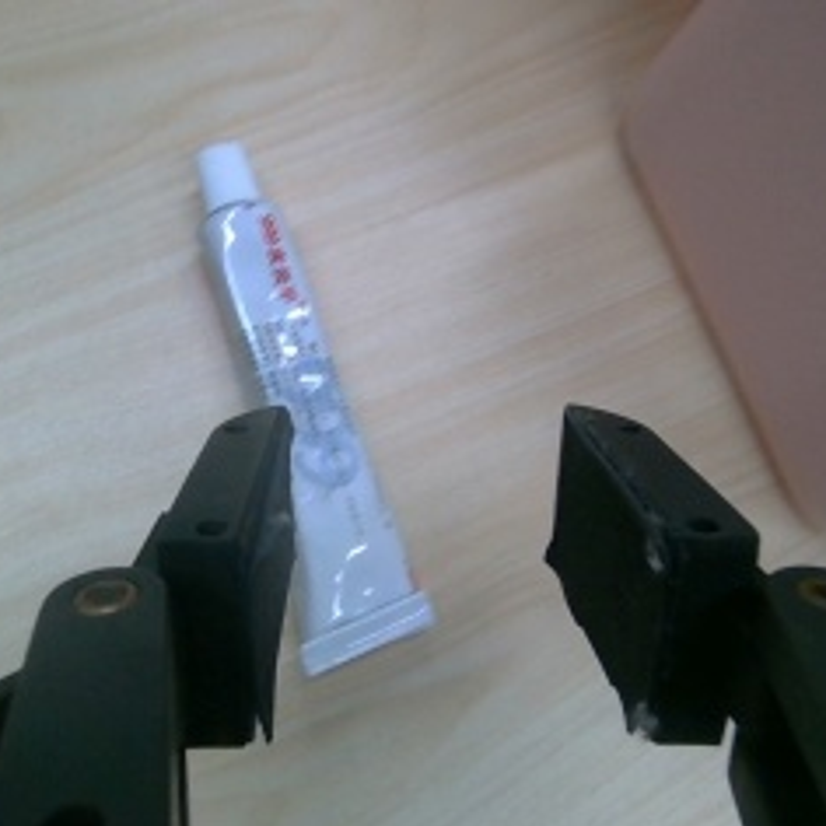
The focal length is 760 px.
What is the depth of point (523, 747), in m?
0.193
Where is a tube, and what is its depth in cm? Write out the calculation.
Location: (302, 383)
Edges: (265, 198), (370, 648)
Apparent span = sqrt((370 - 265)^2 + (648 - 198)^2) = 462 px
Real span: about 11.0 cm
Distance = focal length * real span / apparent span = 760 * 11.0 / 462 = 18.1 cm
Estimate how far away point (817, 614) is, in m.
0.066
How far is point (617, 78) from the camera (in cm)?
22.7
